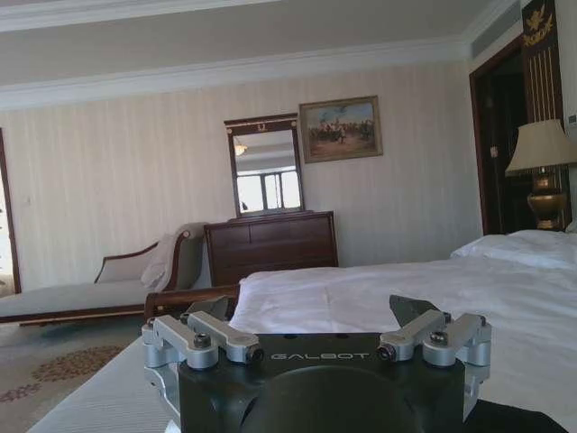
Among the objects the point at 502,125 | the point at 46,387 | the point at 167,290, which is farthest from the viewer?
the point at 502,125

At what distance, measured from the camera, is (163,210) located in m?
3.675

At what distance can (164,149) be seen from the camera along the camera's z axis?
11.999ft

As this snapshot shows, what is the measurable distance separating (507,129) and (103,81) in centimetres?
403.8

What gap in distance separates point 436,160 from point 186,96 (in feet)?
8.724

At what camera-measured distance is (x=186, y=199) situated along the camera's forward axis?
12.043 feet

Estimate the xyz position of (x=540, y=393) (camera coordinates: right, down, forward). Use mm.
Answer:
(367, 252, 518)

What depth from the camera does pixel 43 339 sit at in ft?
10.319

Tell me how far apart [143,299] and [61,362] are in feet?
2.356

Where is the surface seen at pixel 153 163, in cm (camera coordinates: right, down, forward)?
(-140.8, -59.8, 366.2)

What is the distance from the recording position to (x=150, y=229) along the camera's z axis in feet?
12.075

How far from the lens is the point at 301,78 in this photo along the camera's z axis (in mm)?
3635

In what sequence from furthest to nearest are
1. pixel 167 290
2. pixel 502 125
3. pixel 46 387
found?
pixel 502 125 → pixel 167 290 → pixel 46 387

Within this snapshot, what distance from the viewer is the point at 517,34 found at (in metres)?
2.839

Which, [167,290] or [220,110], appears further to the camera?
[220,110]

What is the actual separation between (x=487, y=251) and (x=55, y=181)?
12.988 ft

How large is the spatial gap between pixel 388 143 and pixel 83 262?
11.138 feet

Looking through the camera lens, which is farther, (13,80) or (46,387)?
(13,80)

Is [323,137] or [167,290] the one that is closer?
[167,290]

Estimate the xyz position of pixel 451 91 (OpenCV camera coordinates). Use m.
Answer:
(1.653, -1.336, 3.632)

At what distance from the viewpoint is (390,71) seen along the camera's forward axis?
363.0 cm

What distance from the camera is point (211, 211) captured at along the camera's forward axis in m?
3.673

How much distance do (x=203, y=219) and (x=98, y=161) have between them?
1240 millimetres
